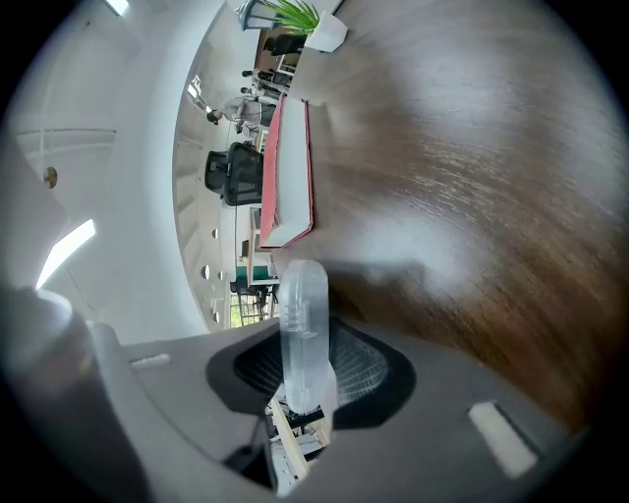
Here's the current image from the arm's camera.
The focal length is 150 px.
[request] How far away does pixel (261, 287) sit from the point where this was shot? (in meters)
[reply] About 3.202 m.
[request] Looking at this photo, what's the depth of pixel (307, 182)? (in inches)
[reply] Roughly 7.5 in from the viewpoint.
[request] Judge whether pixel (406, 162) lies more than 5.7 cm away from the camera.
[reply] yes
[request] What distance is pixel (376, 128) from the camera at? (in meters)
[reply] Somewhere near 0.089 m.
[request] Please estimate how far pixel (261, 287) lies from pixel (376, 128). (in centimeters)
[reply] That's roughly 350.8 cm.
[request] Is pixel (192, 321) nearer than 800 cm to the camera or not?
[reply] yes
